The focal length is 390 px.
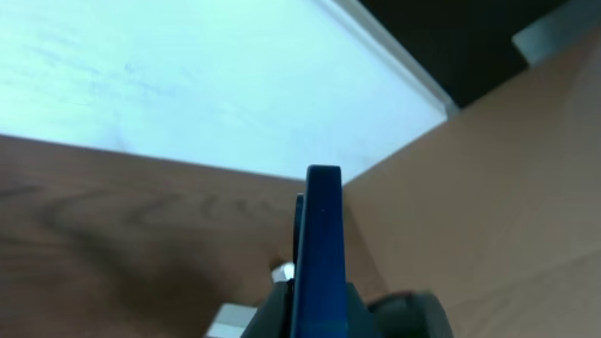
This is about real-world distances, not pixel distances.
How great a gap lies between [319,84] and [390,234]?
0.56m

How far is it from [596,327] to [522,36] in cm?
65.7

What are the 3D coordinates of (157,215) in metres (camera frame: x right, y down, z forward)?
(-0.208, 0.067, 0.578)

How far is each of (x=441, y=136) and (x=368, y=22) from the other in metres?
0.49

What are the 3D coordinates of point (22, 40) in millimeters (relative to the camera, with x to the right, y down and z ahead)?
(-257, -119, 367)

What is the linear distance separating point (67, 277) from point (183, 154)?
0.897 feet

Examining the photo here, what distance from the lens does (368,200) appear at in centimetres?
108.3

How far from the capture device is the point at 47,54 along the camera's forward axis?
1.278 ft

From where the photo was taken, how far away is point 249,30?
462 mm

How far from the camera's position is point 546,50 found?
34.02 inches

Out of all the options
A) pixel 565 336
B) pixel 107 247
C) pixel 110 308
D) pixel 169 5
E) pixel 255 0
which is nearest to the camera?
pixel 169 5

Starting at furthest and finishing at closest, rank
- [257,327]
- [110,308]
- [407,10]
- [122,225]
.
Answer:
[407,10]
[122,225]
[110,308]
[257,327]

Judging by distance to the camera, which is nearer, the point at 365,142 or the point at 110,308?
the point at 110,308

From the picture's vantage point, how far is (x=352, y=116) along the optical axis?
770mm

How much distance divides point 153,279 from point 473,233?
71.8 cm

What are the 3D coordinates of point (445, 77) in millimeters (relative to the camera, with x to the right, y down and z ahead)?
(355, -223, 927)

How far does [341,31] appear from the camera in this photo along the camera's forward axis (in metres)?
0.53

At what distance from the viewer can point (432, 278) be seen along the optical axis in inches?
37.76

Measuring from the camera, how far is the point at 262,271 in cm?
69.7

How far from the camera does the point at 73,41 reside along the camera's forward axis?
15.28 inches

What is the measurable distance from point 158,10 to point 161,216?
30.4 centimetres

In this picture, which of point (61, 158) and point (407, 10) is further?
point (407, 10)

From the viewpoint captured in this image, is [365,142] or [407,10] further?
[365,142]
